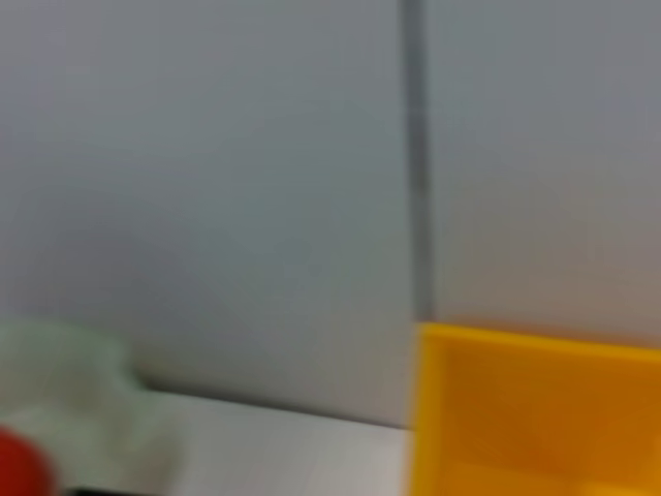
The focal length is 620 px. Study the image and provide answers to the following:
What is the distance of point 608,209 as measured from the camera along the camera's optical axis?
0.930ft

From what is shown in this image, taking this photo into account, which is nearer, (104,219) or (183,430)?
(104,219)

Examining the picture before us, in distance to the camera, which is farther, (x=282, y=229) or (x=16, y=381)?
(x=16, y=381)

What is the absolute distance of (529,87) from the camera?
25.4 cm

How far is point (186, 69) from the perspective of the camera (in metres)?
0.28

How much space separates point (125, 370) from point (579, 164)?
0.31m

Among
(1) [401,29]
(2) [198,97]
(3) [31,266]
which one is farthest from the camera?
(3) [31,266]

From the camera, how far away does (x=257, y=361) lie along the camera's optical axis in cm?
42.8

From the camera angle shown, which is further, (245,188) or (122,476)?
(122,476)

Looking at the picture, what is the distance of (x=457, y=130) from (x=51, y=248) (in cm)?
26.5

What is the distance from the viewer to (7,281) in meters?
0.43

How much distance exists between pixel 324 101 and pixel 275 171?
5.0cm

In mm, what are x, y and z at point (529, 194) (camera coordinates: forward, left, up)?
(288, -88, 25)

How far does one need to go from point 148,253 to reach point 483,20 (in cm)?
23.6

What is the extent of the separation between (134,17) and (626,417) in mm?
324

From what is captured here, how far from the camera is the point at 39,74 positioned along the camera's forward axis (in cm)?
30.4

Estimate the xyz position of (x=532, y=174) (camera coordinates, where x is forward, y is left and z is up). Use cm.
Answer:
(28.0, -8.7, 3.4)

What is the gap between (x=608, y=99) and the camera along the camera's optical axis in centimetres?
25.0

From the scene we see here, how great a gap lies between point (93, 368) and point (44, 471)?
7.0 cm

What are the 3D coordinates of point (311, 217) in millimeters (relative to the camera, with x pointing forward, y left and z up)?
(329, 14, 17)

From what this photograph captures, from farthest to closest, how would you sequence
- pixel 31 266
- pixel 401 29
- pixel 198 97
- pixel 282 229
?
pixel 31 266
pixel 282 229
pixel 198 97
pixel 401 29

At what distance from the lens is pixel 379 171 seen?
298 mm

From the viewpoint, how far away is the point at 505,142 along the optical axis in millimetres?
273
